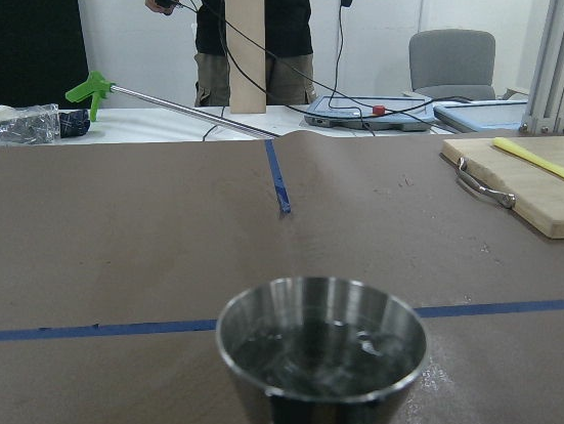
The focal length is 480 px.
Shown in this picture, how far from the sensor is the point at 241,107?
1233 millimetres

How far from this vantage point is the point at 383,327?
0.204m

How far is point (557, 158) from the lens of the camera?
1.756ft

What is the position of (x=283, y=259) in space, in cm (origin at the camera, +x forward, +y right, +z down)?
(36.9, 0.1, 3.7)

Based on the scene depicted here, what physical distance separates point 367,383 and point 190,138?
905mm

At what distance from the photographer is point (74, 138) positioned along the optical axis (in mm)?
1026

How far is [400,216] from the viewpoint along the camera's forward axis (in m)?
0.437

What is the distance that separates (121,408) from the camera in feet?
0.775

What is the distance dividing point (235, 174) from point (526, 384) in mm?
363

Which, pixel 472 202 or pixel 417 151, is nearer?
pixel 472 202

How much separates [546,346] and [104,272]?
0.971ft

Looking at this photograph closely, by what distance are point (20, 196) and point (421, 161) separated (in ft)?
1.461

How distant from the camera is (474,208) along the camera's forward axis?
453mm

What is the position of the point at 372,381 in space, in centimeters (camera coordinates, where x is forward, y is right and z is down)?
(18.9, 3.6, 6.7)

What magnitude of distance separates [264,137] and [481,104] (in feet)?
1.959

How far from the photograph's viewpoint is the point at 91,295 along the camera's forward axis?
0.324m

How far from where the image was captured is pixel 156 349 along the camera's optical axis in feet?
0.903

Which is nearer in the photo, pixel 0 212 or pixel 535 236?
pixel 535 236

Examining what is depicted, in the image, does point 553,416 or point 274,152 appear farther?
point 274,152

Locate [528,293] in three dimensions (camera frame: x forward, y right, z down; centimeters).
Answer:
(32.8, 16.9, 5.6)

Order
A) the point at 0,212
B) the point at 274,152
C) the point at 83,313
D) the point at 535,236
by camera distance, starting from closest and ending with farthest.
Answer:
1. the point at 83,313
2. the point at 535,236
3. the point at 0,212
4. the point at 274,152

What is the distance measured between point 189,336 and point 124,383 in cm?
4.8

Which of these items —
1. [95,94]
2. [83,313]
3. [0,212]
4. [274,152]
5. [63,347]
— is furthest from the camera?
[95,94]
